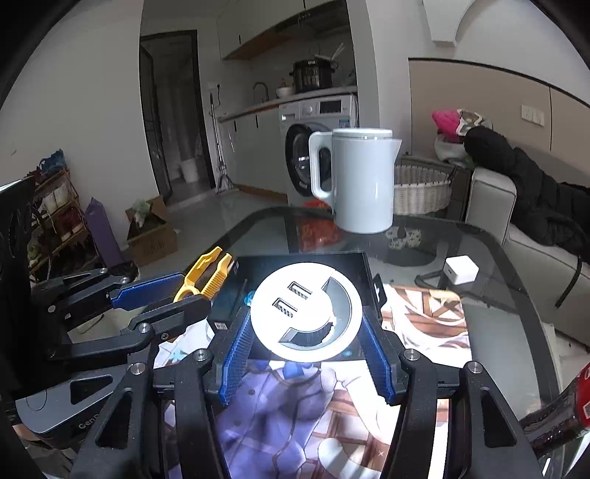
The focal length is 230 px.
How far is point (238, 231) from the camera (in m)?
0.572
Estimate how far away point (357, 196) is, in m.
0.456
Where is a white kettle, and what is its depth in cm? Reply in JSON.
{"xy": [363, 181], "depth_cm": 43.3}
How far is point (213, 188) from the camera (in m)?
2.418
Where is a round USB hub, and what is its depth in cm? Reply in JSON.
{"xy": [304, 311], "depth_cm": 11.1}
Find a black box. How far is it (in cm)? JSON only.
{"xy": [354, 265], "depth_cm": 28.6}
